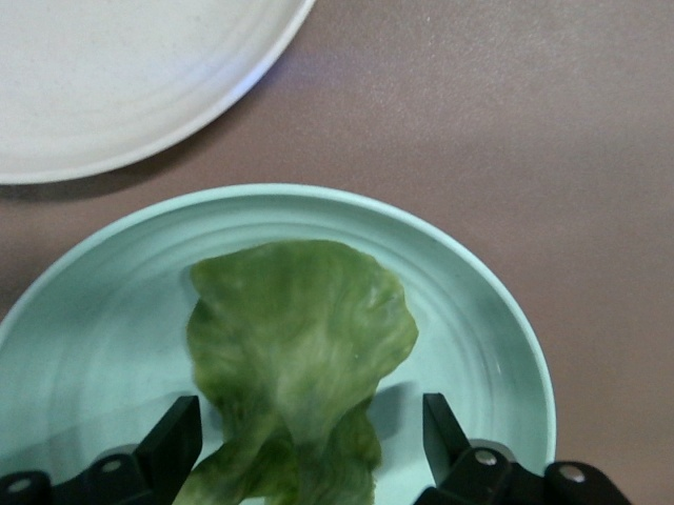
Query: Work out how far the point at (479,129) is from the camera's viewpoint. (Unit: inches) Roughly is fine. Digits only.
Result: 6
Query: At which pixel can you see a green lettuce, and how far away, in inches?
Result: (300,331), 5 in
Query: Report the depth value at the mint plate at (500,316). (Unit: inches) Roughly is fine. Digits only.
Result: 6
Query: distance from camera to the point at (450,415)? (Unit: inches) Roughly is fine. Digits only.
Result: 5
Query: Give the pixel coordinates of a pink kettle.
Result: No pink kettle visible
